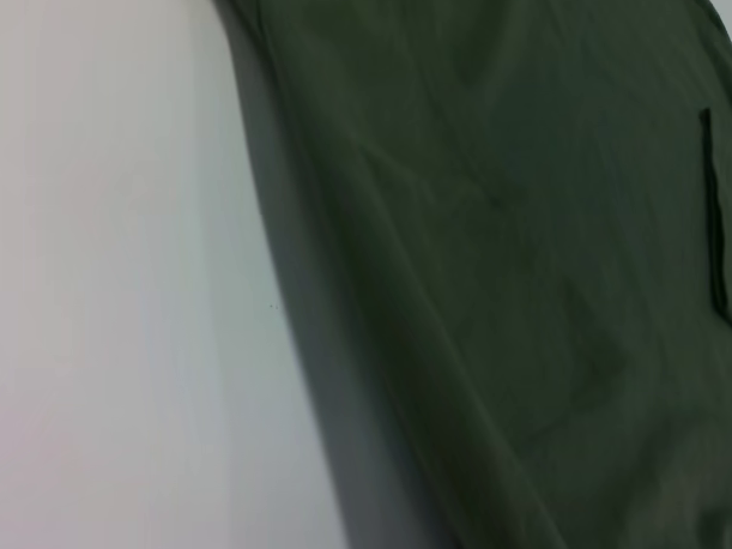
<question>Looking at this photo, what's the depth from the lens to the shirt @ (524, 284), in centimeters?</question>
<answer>28.3 cm</answer>
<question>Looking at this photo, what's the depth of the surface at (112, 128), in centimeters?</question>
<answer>20.1 cm</answer>
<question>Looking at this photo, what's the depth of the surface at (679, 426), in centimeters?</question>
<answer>30.7 cm</answer>
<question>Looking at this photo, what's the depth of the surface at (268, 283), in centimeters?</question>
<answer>21.3 cm</answer>
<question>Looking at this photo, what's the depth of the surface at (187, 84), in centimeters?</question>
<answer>22.5 cm</answer>
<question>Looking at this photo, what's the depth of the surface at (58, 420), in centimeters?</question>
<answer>16.3 cm</answer>
